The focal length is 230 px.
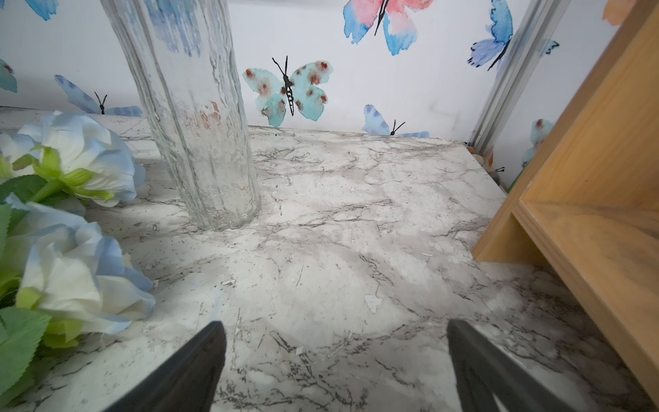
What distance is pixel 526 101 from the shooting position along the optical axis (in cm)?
38.4

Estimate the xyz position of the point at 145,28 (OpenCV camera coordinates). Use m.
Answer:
(-0.113, -0.100, 0.140)

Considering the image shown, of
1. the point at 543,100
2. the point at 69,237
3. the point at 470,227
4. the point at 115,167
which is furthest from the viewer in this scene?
the point at 543,100

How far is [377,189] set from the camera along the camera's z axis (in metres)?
0.317

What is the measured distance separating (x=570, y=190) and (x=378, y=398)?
215 millimetres

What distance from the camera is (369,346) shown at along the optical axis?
0.176m

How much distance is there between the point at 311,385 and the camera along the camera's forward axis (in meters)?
0.156

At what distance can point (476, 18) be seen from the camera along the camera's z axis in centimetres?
35.8

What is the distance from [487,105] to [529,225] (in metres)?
0.340

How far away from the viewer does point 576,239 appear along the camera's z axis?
168mm

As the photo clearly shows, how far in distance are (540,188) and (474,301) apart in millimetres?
105

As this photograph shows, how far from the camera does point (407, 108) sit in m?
0.429

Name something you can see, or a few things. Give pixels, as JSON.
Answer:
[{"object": "clear vase", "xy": [200, 124]}]

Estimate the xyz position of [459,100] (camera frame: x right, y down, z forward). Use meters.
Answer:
(0.238, -0.180, 0.429)

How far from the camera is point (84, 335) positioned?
165 millimetres

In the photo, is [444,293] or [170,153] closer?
[170,153]

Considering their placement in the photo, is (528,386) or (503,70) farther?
(503,70)

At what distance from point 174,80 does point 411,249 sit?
0.807 ft
